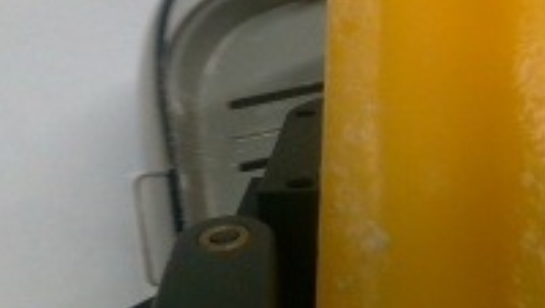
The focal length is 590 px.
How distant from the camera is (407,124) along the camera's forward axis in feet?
0.24

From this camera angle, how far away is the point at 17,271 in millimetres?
169

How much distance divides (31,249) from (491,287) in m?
0.14

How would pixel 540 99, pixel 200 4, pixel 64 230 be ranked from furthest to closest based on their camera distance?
1. pixel 64 230
2. pixel 200 4
3. pixel 540 99

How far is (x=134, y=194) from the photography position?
172 mm

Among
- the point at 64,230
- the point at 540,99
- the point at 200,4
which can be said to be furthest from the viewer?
the point at 64,230

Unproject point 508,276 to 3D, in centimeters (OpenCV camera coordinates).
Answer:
(2.8, 1.5, 6.6)

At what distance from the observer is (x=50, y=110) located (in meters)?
0.18

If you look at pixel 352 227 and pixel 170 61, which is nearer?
pixel 352 227

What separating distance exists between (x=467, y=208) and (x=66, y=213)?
13.0 cm

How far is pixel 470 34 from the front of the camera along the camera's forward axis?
0.07 m

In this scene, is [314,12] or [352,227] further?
[314,12]

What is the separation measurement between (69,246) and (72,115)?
0.118ft

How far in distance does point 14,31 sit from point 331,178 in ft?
0.45

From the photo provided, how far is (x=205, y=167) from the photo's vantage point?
0.15 meters

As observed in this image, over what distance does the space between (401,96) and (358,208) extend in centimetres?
1.5

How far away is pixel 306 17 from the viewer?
152mm

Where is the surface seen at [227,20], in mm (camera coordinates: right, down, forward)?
(-10, -33, 151)

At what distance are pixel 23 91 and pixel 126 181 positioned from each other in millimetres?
37

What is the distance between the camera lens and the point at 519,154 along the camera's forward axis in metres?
0.07

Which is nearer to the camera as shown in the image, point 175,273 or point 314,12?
point 175,273

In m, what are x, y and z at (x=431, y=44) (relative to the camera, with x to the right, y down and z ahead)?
(0.020, -0.014, 0.074)

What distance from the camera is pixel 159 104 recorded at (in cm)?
14.6
